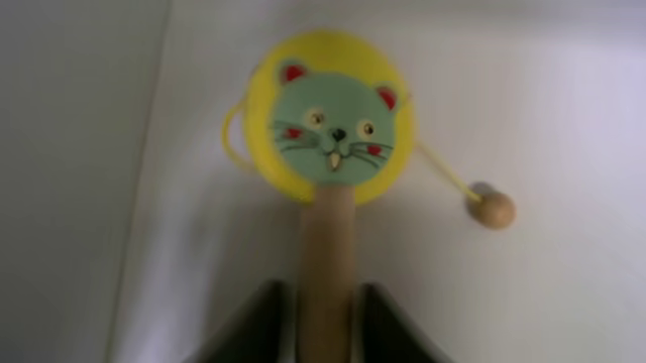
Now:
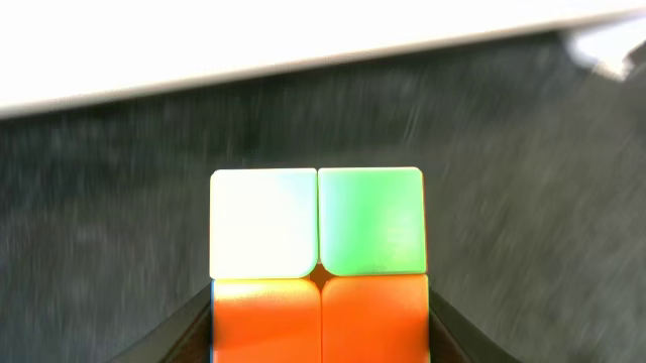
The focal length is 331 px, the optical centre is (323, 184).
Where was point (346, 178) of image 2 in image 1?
moved
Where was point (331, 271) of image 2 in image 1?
moved
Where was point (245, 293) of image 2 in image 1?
moved
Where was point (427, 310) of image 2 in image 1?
on the gripper
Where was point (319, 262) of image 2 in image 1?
moved
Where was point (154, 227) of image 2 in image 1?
out of view
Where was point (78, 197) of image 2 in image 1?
out of view
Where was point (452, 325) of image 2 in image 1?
on the gripper
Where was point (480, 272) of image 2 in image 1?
out of view
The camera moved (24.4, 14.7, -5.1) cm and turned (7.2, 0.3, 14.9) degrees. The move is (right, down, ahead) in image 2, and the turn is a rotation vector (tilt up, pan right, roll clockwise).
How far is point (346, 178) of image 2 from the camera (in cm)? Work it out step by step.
In image 1: it moved, so can't triangulate
Depth ≈ 8.3 cm
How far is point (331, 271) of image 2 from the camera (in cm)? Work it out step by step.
In image 1: it moved, so can't triangulate
Depth ≈ 8.0 cm
